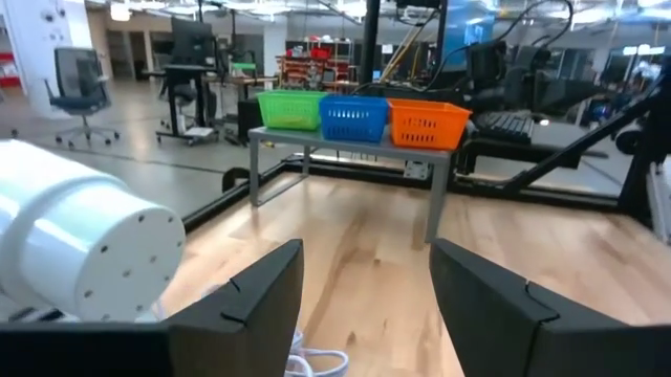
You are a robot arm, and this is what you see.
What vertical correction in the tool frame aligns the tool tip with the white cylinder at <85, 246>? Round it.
Down by 5 cm
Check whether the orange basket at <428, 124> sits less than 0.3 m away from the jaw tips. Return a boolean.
False
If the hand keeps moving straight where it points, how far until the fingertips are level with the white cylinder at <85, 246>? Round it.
About 8 cm
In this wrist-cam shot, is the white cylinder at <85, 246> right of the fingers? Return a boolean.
False
